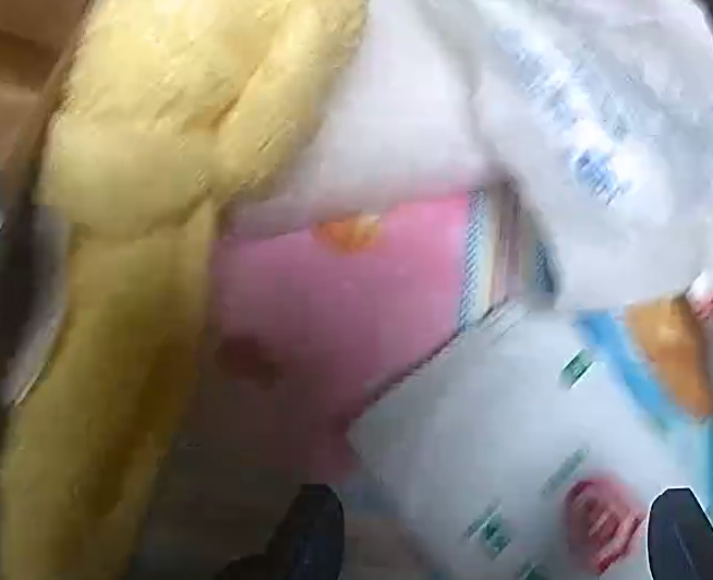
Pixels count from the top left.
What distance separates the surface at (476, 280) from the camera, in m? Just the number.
0.158
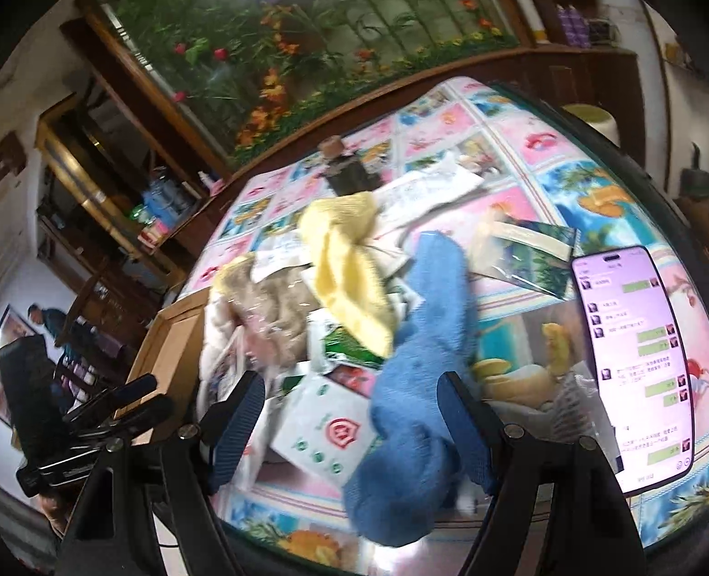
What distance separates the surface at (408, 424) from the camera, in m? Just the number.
0.123
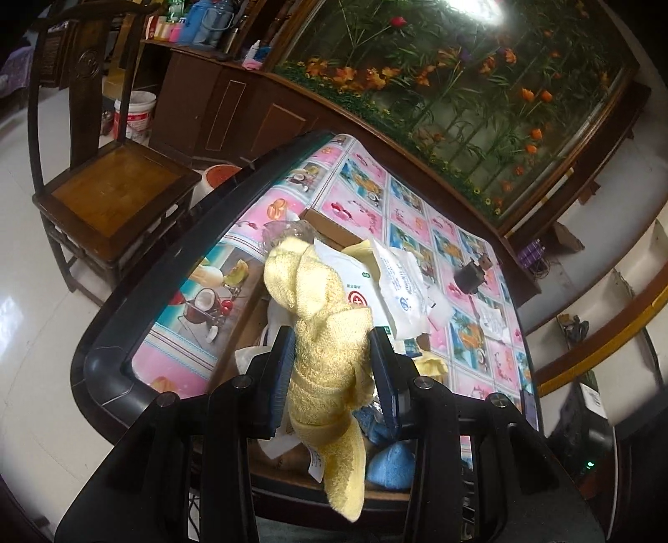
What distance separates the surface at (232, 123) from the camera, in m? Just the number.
1.271
